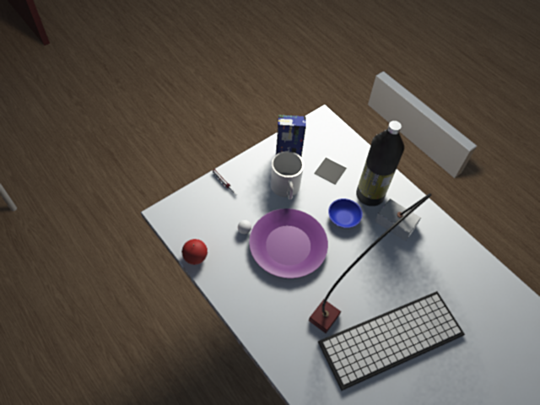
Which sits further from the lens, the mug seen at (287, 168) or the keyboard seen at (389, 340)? The mug.
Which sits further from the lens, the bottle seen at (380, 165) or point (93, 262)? Point (93, 262).
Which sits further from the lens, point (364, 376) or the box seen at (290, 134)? The box seen at (290, 134).
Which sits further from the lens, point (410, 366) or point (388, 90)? Point (388, 90).
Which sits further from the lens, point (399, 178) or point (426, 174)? Point (426, 174).
